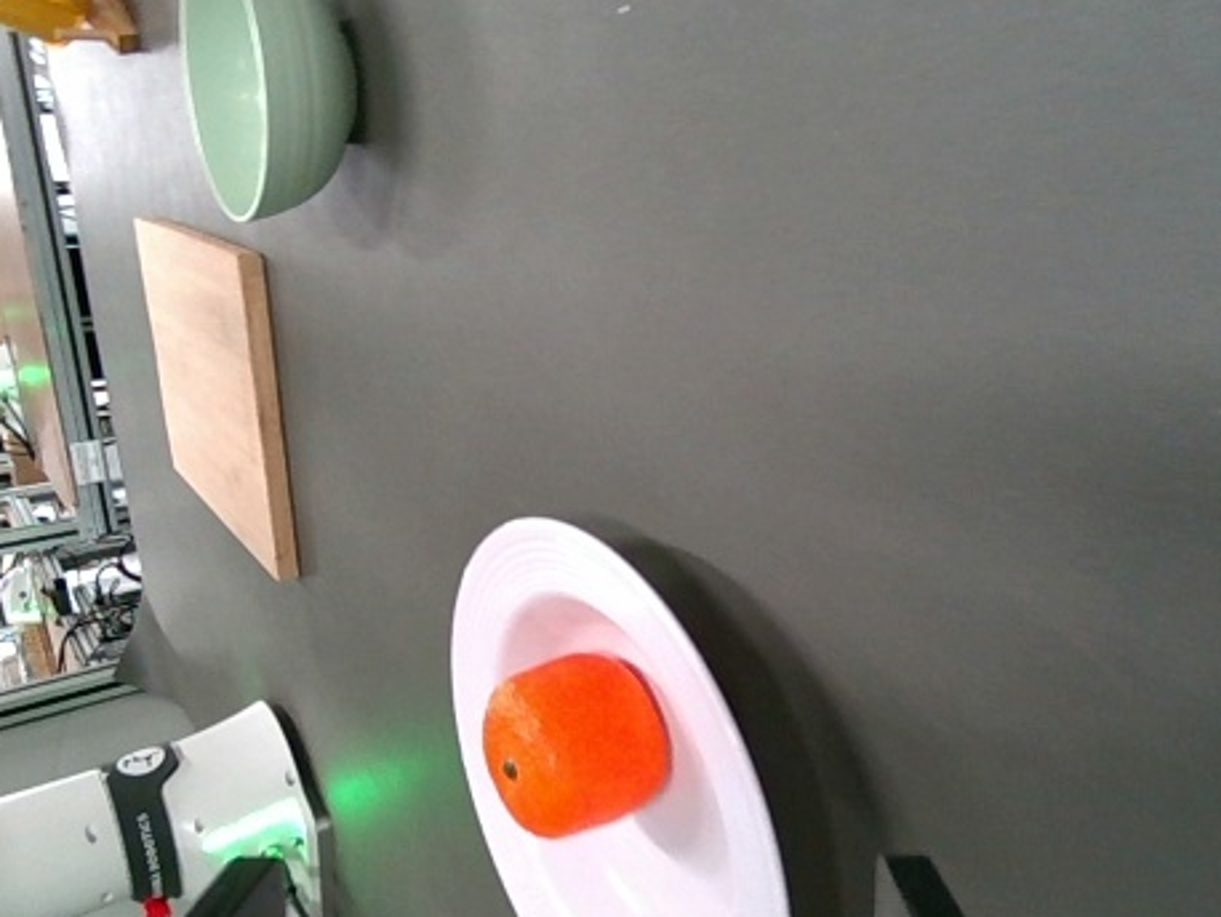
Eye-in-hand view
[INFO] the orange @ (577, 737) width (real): 6.7 cm
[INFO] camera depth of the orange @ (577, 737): 36.1 cm
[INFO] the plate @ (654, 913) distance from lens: 40.6 cm
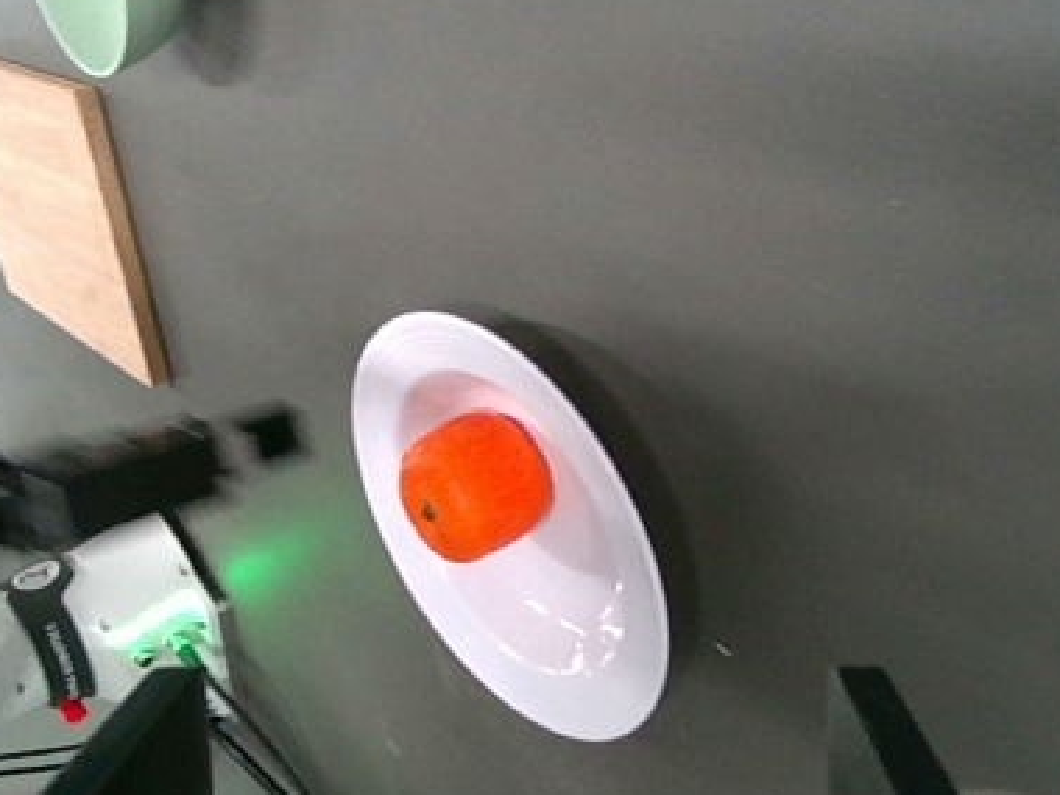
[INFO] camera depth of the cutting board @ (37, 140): 85.6 cm
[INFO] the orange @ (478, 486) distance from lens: 48.2 cm
